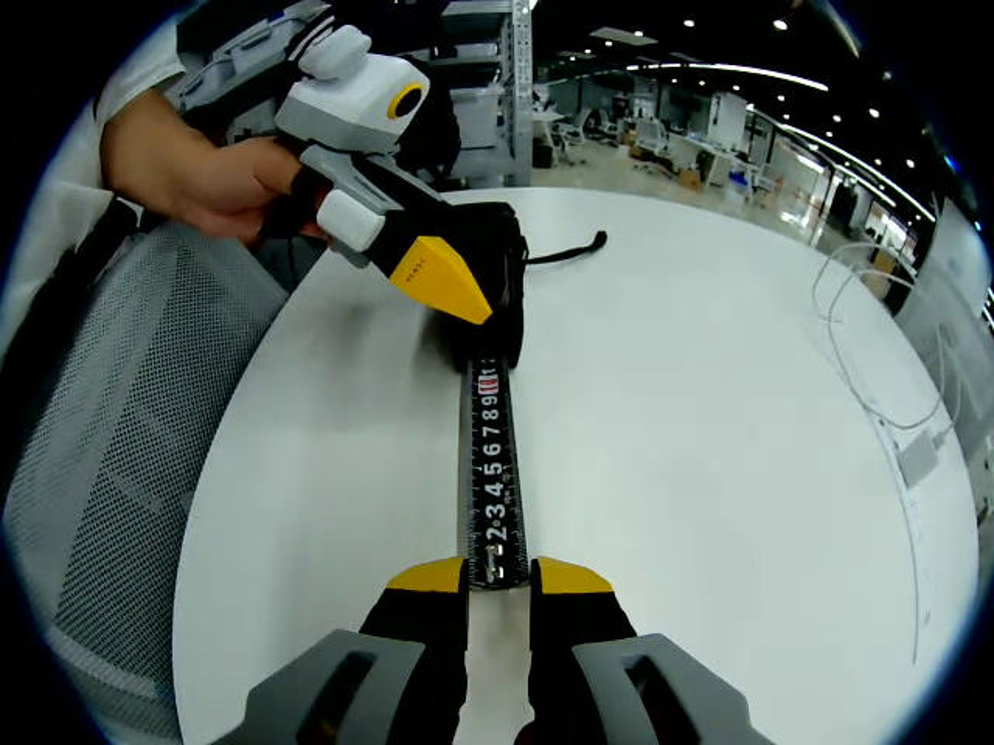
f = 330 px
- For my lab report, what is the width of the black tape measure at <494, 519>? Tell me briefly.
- The true width of the black tape measure at <494, 519> is 2.0 centimetres.
